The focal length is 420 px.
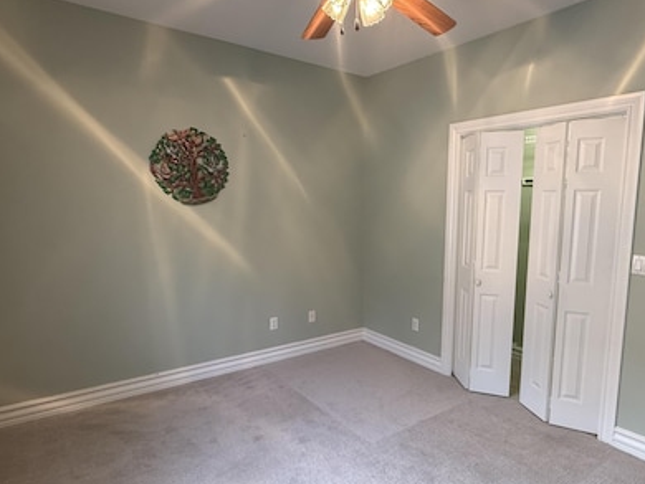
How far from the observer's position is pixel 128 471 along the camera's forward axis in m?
2.38

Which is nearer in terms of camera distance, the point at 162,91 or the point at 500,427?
the point at 500,427

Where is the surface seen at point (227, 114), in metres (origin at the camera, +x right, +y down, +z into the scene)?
(-0.73, -1.02, 3.54)

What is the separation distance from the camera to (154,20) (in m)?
3.17

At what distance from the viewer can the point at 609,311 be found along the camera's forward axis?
7.80 ft

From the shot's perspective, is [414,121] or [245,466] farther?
[414,121]

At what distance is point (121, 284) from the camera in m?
3.25

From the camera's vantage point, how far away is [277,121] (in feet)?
12.4

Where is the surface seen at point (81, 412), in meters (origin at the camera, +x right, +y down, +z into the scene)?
(-1.63, 1.19, 3.09)

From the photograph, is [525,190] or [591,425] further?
[525,190]

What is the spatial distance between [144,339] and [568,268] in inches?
122

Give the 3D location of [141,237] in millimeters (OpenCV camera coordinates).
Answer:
(-1305, -27, 3289)

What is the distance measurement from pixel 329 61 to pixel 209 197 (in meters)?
1.63

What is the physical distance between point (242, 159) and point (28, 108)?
1386 mm

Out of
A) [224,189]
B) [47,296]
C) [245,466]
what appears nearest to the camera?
[245,466]

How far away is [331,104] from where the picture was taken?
4054 millimetres

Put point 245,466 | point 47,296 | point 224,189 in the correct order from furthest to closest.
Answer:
point 224,189 > point 47,296 > point 245,466

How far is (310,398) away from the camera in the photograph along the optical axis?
312 centimetres

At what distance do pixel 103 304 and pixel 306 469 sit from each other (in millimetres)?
1895

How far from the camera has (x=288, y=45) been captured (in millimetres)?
3489

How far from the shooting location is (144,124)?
10.6ft

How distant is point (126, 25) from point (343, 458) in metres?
3.19

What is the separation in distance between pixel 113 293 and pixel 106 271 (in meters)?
0.16
